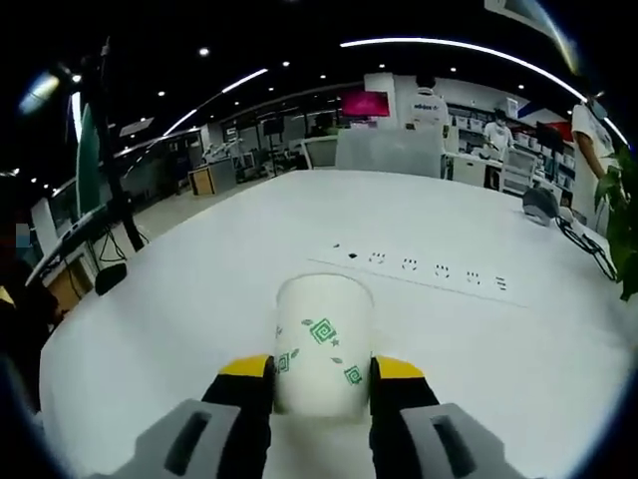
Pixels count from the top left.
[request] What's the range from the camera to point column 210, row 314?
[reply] approx. 20.7 centimeters
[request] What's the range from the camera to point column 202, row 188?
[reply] approx. 423.5 centimeters
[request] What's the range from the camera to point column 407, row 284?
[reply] approx. 22.2 centimeters
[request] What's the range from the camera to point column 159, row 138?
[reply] approx. 396.3 centimeters
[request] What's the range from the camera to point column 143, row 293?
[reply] approx. 24.4 centimeters
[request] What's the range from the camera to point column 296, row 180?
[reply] approx. 77.7 centimeters
